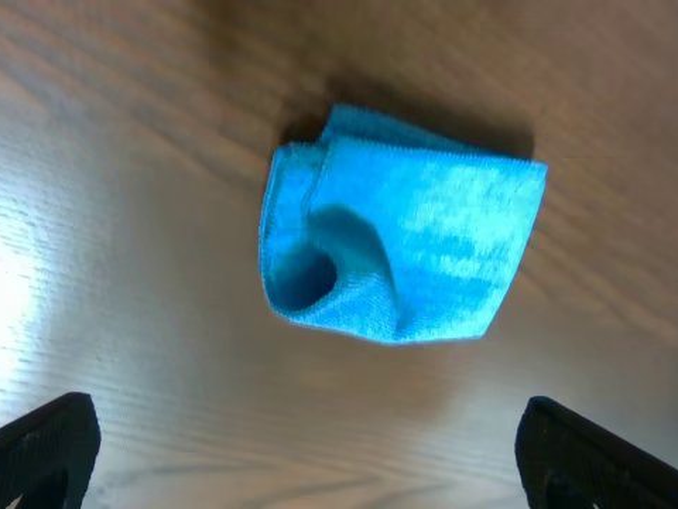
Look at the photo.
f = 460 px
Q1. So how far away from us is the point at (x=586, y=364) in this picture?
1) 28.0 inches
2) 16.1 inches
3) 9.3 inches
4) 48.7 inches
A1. 2

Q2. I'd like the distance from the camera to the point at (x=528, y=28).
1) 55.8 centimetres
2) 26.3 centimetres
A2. 2

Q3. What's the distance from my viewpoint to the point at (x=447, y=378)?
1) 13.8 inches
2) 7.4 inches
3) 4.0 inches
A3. 1

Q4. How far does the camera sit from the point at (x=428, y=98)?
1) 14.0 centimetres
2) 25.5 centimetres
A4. 2

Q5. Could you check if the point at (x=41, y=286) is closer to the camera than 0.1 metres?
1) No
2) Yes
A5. 1

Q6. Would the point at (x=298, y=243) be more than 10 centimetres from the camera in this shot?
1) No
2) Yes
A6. 2

